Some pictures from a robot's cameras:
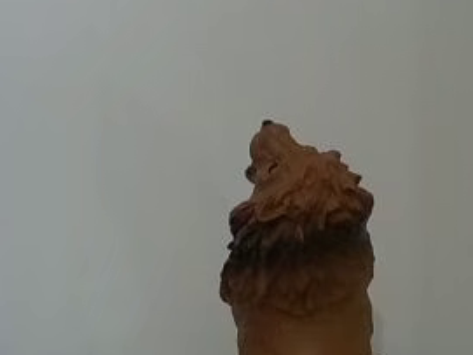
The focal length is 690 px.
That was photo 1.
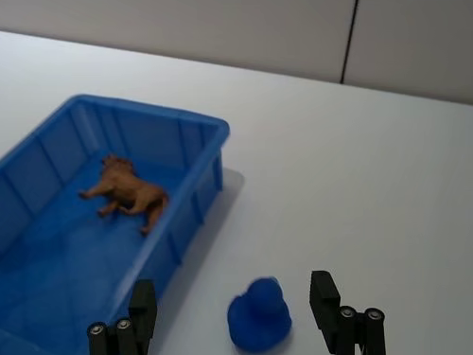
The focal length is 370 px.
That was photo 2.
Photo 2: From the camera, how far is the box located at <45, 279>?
Its depth is about 0.313 meters.
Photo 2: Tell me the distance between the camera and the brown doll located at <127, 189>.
About 0.350 meters from the camera.
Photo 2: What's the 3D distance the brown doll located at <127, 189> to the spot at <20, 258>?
Around 0.115 meters.
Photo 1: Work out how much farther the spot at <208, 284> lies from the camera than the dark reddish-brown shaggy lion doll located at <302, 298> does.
The spot at <208, 284> sits 0.062 meters further back.
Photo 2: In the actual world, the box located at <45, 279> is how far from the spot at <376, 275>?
About 0.283 meters.
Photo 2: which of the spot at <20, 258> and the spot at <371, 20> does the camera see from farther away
The farther one is the spot at <371, 20>.
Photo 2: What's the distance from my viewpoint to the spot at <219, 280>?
That's 0.309 meters.
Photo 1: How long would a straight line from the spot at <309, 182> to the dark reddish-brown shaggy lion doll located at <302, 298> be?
About 0.025 meters apart.
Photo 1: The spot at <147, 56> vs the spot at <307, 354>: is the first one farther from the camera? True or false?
True.
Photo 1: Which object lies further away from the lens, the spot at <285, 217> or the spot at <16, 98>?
Looks like the spot at <16, 98>.
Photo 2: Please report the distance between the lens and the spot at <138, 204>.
I'd say 0.335 meters.
